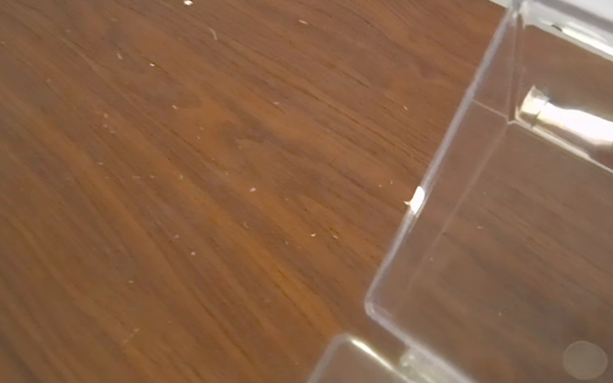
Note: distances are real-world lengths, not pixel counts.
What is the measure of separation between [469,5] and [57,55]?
32.1 cm

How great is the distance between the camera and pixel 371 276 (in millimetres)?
268

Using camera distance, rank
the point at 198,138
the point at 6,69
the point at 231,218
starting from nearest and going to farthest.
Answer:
1. the point at 231,218
2. the point at 198,138
3. the point at 6,69

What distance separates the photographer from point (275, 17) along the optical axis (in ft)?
1.31

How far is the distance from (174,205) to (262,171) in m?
0.06

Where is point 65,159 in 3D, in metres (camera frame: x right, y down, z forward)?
(-0.155, -0.018, 0.342)

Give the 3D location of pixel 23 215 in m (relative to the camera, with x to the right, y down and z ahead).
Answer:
(-0.171, 0.015, 0.319)

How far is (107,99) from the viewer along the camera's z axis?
36.9 cm

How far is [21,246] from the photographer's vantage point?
0.31 m

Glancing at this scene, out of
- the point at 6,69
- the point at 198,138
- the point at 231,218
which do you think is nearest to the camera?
the point at 231,218

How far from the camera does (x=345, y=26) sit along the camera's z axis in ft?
1.26

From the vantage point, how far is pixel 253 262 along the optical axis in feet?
0.93

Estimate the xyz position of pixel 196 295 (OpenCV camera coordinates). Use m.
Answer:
(-0.059, 0.055, 0.275)

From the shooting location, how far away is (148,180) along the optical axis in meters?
0.32

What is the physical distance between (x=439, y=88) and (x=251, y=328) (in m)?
0.20

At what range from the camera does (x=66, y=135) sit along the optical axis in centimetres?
35.4

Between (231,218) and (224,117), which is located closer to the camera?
(231,218)

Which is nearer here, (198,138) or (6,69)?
(198,138)

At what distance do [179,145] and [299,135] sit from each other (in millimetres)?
80

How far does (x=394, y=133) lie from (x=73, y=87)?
23.5cm

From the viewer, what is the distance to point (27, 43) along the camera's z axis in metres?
0.41

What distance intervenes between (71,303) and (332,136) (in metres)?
0.18
